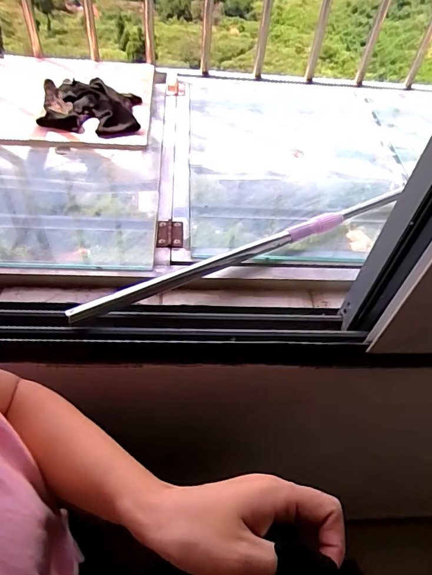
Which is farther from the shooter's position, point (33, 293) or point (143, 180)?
point (143, 180)

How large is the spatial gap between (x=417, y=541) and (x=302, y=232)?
46.42 inches

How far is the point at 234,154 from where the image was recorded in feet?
2.337

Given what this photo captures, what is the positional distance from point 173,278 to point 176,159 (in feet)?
0.947

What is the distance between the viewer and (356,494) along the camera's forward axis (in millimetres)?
1119

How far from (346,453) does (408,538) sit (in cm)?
48.6

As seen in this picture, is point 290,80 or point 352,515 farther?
point 352,515

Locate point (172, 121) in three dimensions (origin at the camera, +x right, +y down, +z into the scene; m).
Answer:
(-0.079, -0.300, 0.755)

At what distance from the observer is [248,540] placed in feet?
0.751

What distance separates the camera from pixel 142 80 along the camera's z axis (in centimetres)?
84.1

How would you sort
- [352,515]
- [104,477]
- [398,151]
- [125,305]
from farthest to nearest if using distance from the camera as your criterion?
1. [352,515]
2. [398,151]
3. [125,305]
4. [104,477]

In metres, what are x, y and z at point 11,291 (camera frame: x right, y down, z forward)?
(-0.256, 0.005, 0.525)

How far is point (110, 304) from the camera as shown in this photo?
18.84 inches

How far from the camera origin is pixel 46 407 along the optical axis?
340 mm

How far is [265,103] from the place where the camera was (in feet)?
2.782

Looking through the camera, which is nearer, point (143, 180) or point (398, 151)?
point (143, 180)

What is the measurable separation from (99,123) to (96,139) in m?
0.034

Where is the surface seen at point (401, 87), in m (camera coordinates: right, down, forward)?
(0.410, -0.442, 0.925)

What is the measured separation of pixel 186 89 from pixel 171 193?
0.339m

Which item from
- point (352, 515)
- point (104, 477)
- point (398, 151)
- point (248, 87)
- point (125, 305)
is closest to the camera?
point (104, 477)

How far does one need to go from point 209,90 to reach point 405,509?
117.4 centimetres

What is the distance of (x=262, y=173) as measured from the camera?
2.280ft

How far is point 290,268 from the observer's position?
56.3 centimetres
